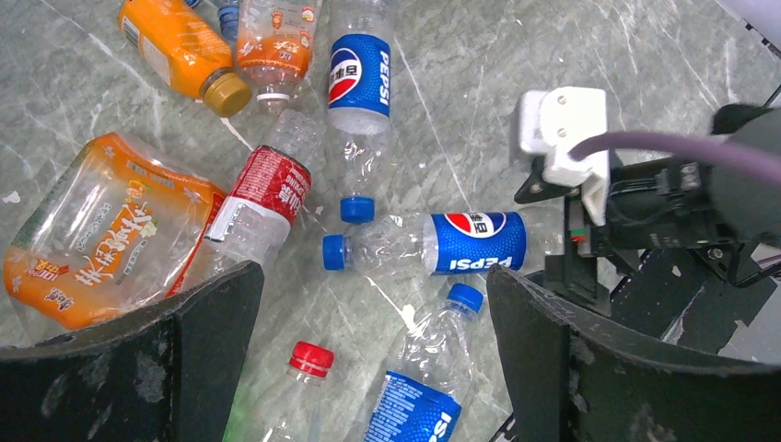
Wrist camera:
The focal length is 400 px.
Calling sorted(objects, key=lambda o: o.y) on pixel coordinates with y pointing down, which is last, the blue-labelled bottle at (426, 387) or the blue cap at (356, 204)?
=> The blue-labelled bottle
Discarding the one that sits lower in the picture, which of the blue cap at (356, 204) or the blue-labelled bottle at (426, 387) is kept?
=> The blue cap
